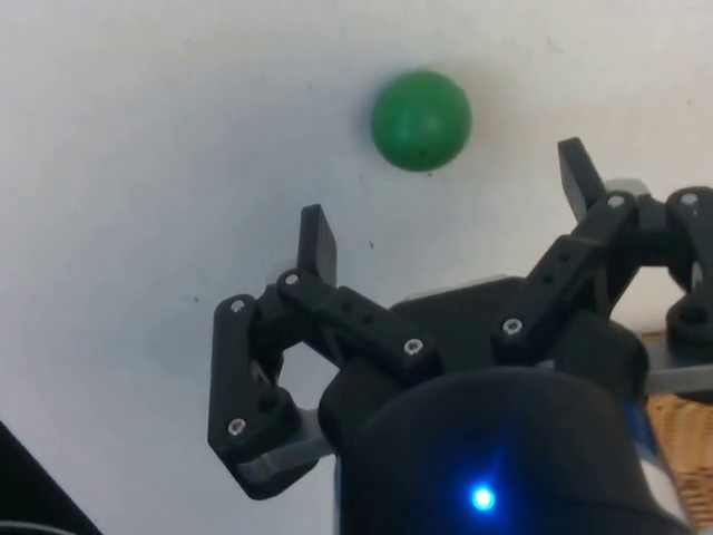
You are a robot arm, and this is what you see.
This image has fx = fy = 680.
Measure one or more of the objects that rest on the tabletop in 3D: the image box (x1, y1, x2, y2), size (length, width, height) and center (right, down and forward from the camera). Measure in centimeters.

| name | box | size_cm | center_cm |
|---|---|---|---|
| green ball | [371, 71, 471, 172] | [4.0, 3.5, 4.3] | [2.7, -6.9, 29.4] |

